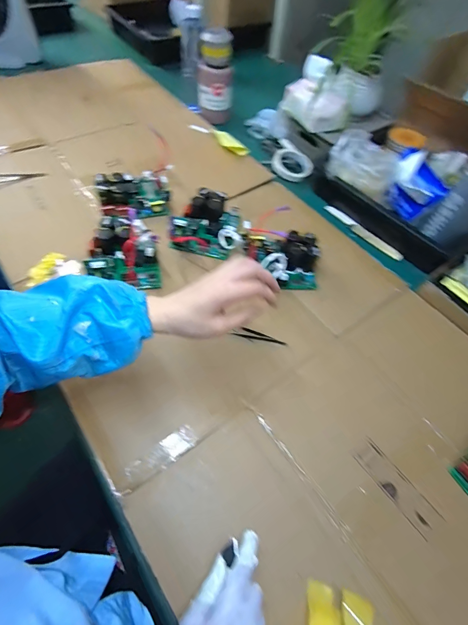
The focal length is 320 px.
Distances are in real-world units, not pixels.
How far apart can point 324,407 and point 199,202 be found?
1.468 feet

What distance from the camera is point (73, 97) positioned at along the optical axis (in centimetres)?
93.4

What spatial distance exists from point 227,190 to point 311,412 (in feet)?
1.886

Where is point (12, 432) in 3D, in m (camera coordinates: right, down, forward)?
(-0.760, 0.410, 1.097)

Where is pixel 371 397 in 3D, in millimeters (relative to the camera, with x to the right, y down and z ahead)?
(213, 131, 495)

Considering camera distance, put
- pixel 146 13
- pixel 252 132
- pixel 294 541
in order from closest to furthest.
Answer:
pixel 294 541, pixel 252 132, pixel 146 13

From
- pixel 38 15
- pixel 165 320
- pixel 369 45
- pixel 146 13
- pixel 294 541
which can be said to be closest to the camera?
pixel 165 320

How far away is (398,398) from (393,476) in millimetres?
112

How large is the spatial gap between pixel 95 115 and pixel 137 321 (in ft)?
2.699

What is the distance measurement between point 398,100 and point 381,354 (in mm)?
699

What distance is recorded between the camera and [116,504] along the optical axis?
0.399 meters

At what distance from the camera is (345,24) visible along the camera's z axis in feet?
2.317

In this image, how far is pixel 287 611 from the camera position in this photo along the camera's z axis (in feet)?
1.151

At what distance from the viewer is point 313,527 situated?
39.8 cm

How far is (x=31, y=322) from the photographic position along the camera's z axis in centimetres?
32.6

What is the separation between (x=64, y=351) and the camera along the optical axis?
0.330 meters

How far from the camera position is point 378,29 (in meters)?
0.733

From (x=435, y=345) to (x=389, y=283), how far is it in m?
0.148

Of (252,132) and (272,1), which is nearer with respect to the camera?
(252,132)

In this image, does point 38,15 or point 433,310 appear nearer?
point 433,310

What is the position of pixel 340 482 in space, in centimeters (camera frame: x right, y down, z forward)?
(14.2, 22.7, 42.9)

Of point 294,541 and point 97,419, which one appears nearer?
point 294,541

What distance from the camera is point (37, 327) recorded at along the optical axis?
1.072ft
